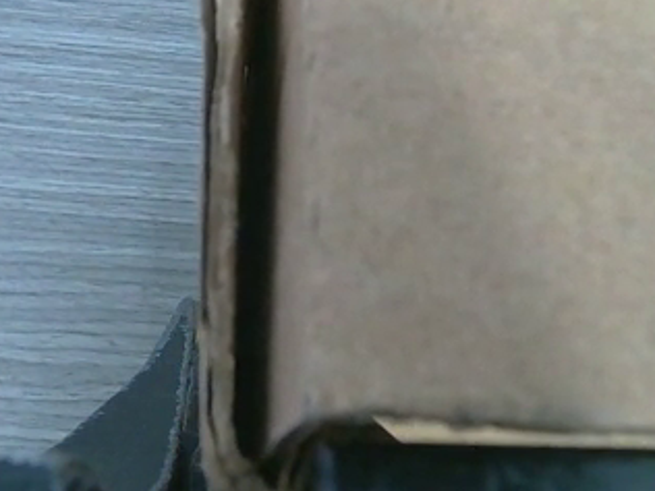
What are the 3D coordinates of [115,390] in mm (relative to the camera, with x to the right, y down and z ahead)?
(-56, 38, 212)

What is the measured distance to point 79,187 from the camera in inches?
8.89

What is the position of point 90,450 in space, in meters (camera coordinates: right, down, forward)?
(-0.024, 0.021, 0.081)

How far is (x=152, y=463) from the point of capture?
3.05 inches

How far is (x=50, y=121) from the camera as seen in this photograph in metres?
0.230

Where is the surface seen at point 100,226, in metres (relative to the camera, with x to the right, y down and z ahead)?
(-0.064, -0.005, 0.224)

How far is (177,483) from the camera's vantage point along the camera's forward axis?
0.072 meters

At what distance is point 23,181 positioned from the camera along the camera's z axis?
0.224 metres

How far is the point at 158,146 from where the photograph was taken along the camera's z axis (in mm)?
234

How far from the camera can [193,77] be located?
0.792 ft

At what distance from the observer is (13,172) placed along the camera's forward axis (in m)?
0.224

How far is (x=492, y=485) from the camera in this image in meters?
0.035
